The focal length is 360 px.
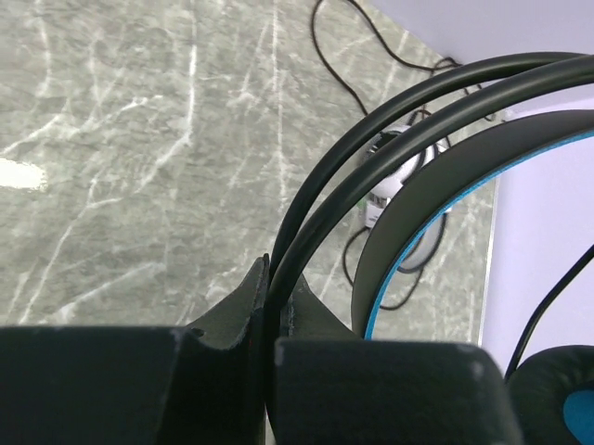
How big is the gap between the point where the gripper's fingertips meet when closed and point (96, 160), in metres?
0.26

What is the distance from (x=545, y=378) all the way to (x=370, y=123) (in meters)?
0.15

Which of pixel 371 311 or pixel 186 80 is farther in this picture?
pixel 186 80

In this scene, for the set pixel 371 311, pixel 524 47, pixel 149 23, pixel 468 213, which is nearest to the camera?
pixel 371 311

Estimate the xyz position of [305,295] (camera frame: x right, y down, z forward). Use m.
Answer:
(0.003, 0.020, 0.104)

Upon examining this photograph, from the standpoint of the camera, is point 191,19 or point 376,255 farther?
point 191,19

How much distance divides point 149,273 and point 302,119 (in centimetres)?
25.3

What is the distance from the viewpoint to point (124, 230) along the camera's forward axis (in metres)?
0.34

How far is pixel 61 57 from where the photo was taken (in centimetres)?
30.4

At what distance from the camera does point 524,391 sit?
0.550ft

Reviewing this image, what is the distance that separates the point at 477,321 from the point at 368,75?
1.716 feet

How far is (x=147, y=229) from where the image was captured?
35.0cm

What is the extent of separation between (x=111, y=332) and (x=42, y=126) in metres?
0.34

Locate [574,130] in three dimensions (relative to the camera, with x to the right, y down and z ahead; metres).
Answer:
(0.076, -0.026, 0.098)

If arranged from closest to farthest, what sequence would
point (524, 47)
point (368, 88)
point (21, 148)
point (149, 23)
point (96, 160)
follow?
point (21, 148)
point (96, 160)
point (149, 23)
point (368, 88)
point (524, 47)

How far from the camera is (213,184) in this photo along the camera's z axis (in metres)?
0.39

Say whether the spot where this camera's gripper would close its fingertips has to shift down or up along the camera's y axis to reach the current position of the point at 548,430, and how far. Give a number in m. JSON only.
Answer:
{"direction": "down", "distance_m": 0.069}

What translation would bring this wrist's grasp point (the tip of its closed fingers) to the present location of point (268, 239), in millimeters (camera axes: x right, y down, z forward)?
(-26, 0, 280)

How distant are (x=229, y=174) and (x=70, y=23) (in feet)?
0.63

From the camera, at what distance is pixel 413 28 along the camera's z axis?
55.7cm

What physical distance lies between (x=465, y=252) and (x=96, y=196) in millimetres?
620

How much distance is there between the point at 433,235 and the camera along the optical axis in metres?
0.61

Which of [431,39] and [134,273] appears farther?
[431,39]

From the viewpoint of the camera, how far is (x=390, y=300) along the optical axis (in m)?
0.56

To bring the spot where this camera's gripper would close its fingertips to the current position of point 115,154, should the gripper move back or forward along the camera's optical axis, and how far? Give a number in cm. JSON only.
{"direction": "forward", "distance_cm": 18.2}

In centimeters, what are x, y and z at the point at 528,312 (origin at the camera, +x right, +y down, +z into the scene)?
(46.7, 17.7, 72.1)

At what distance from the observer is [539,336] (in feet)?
2.29
